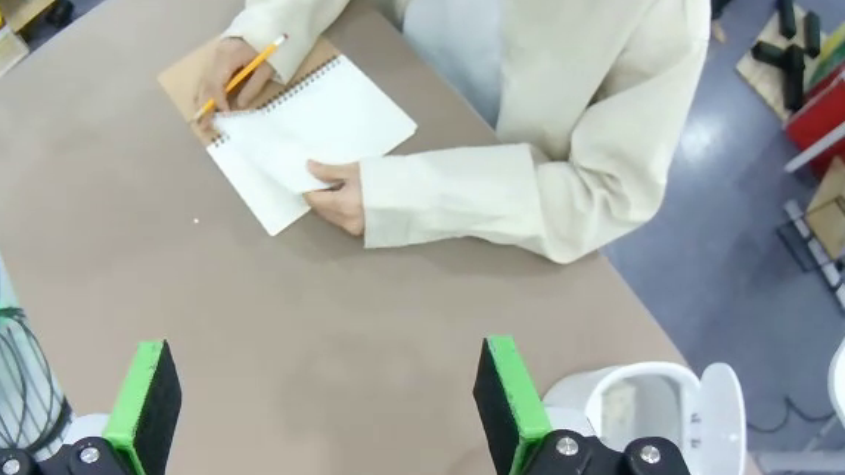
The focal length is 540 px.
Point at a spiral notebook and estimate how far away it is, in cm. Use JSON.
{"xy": [332, 117], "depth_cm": 63.0}
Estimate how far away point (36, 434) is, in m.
0.64
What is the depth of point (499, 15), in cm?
54.8
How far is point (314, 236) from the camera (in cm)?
58.6
